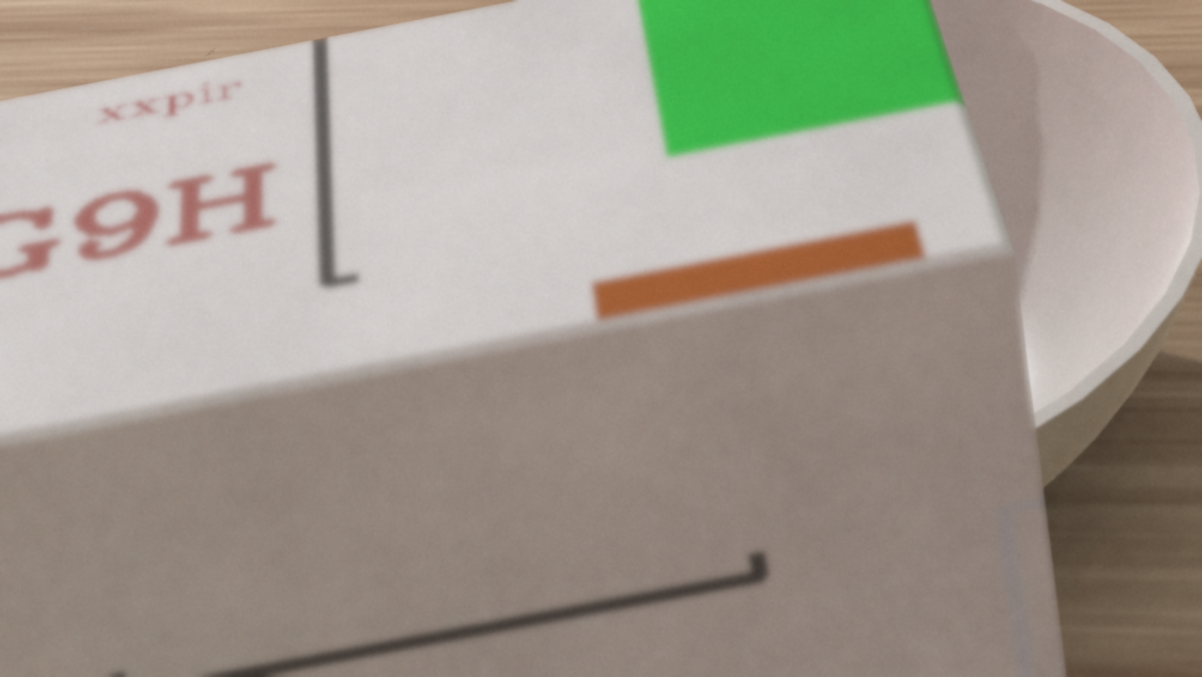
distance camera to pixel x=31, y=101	0.354 m
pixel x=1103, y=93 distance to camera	0.617 m
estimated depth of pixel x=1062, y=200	0.624 m
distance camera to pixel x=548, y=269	0.313 m
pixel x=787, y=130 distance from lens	0.325 m
